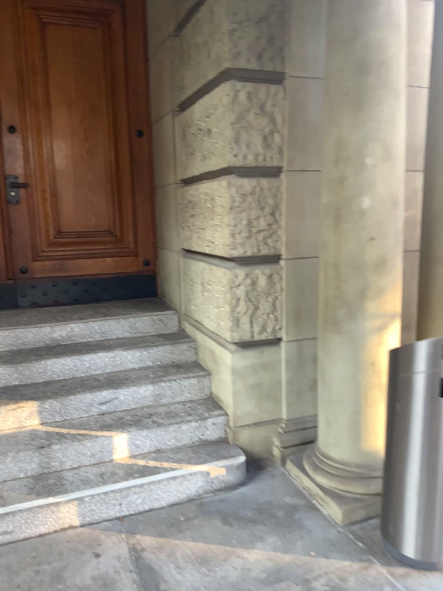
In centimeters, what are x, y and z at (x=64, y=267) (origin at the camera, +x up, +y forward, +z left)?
(18, 410, 130)

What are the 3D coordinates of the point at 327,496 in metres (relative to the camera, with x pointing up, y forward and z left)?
(-1.08, 2.56, -0.56)

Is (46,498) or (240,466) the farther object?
(240,466)

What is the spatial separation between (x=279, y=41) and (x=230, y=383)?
6.50 feet

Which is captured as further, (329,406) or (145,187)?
(145,187)

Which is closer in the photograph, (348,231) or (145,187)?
(348,231)

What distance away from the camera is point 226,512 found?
2533 millimetres

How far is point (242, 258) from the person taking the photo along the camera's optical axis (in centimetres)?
285

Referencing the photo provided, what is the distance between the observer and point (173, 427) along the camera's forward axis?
296 centimetres

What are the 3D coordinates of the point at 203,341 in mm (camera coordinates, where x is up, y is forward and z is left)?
(-364, 3385, 121)

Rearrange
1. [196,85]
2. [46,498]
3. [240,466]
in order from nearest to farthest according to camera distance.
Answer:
[46,498] < [240,466] < [196,85]

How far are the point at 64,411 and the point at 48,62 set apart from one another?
2.69 meters

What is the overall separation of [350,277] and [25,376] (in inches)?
83.5

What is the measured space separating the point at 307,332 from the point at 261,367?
14.1 inches

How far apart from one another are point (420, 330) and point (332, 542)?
1561mm

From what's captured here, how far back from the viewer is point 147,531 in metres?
2.40

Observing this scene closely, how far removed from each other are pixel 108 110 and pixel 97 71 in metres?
0.31

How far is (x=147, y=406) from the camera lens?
3082mm

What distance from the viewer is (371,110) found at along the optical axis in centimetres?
229

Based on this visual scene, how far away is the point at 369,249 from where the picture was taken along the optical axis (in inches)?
93.7

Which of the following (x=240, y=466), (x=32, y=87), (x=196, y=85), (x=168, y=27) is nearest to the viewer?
(x=240, y=466)

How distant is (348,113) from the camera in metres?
2.31

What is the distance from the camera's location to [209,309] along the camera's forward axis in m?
3.19
